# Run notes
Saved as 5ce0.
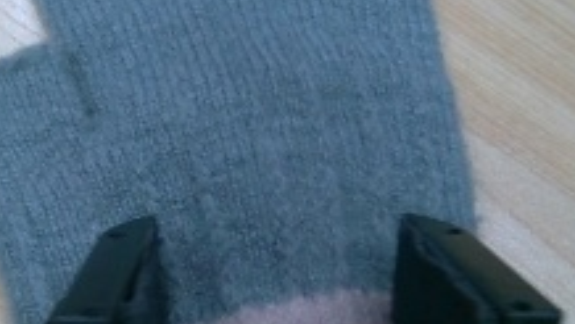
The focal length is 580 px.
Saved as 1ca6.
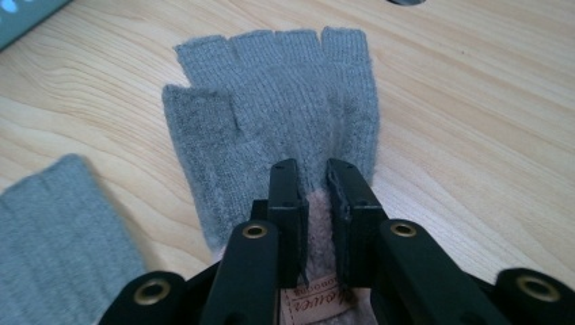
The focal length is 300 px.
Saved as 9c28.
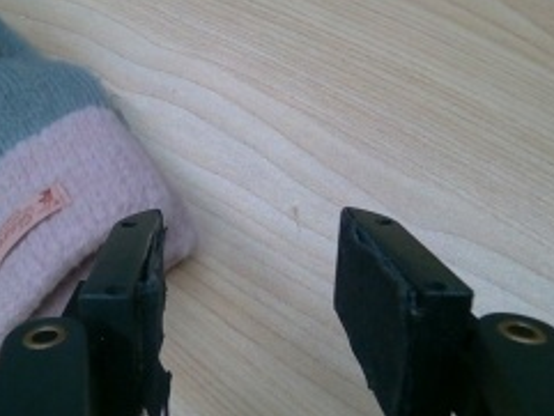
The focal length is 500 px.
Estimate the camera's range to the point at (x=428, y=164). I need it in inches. Around 7.8 inches.
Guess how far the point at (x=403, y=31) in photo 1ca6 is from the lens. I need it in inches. Around 9.5 inches.
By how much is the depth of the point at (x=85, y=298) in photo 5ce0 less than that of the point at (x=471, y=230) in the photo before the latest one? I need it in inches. 4.1 inches.
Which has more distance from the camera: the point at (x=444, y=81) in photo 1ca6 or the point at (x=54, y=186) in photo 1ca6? The point at (x=444, y=81) in photo 1ca6.
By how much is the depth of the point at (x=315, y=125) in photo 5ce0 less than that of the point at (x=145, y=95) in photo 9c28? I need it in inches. 4.1 inches.
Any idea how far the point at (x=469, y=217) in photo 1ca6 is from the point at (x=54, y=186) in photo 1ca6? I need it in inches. Around 9.7 inches.
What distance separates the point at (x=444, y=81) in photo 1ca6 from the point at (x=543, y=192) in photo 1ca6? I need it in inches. Around 3.8 inches.
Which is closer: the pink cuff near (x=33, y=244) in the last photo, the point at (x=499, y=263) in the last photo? The pink cuff near (x=33, y=244) in the last photo.
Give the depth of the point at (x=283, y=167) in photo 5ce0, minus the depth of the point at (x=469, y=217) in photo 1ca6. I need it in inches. -2.9 inches.
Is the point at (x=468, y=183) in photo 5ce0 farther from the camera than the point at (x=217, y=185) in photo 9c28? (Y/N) N.
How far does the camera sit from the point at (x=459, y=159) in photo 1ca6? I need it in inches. Around 7.5 inches.
